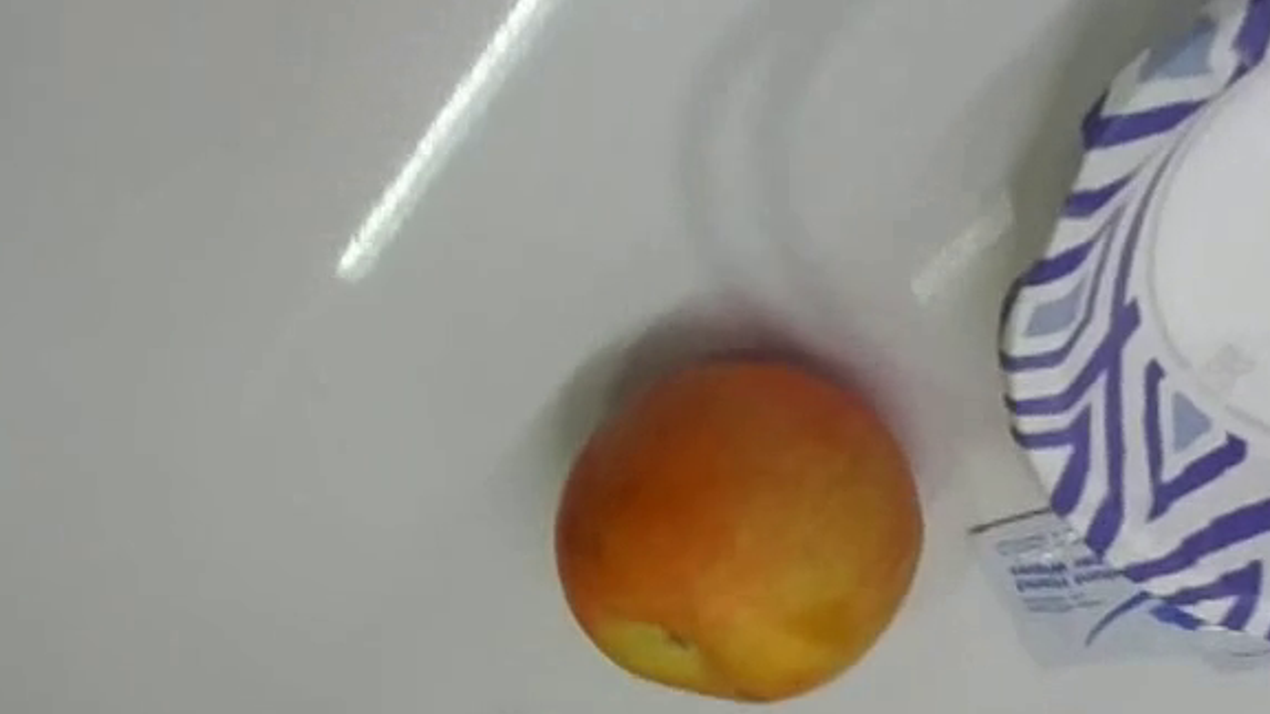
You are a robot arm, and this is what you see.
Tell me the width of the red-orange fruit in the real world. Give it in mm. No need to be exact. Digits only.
79

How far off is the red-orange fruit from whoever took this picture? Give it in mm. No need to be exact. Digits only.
336

